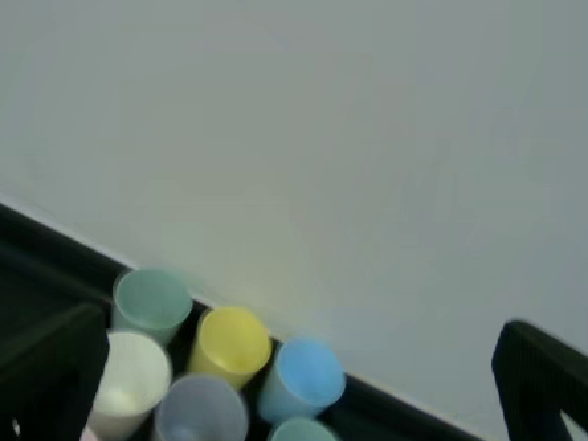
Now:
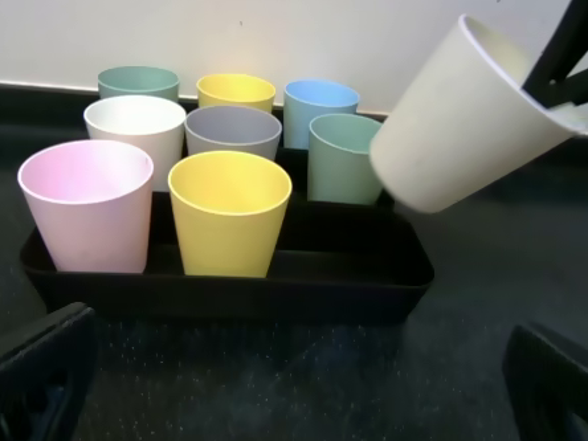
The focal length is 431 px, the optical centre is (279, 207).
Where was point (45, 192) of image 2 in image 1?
out of view
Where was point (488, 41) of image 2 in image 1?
out of view
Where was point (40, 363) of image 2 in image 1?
on the gripper
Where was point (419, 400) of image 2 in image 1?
out of view
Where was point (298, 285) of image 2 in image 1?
out of view
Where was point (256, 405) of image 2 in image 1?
out of view
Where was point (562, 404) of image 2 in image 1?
on the gripper
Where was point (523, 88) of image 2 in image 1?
out of view
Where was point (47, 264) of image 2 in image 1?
out of view
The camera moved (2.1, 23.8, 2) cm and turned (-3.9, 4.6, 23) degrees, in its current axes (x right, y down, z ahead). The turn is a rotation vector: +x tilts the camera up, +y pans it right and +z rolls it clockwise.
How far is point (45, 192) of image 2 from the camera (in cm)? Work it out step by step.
Match in image 1: out of view, so can't triangulate
Depth: about 25.5 cm
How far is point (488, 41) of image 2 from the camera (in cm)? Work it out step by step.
Match in image 1: out of view, so can't triangulate
Depth: about 21.7 cm
